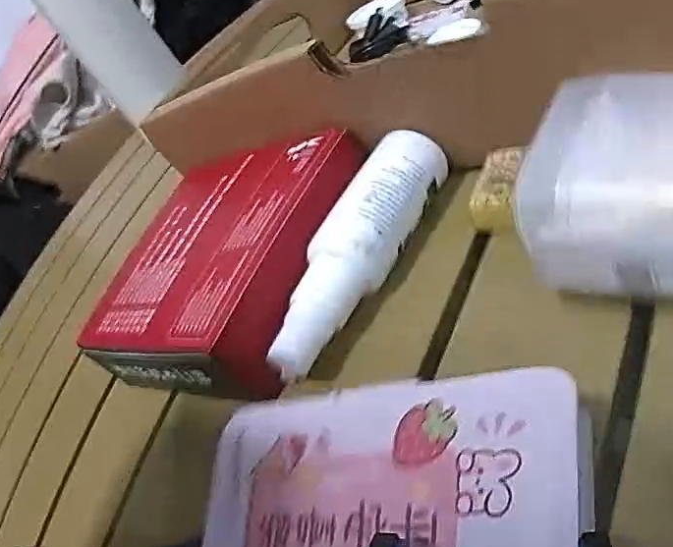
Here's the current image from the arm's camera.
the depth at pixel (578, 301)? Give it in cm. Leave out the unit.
16.0
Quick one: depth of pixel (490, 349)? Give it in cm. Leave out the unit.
16.6
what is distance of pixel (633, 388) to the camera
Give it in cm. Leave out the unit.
13.3
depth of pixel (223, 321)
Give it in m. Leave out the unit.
0.189
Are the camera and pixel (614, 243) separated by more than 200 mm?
Nope
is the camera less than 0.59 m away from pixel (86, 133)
Nope
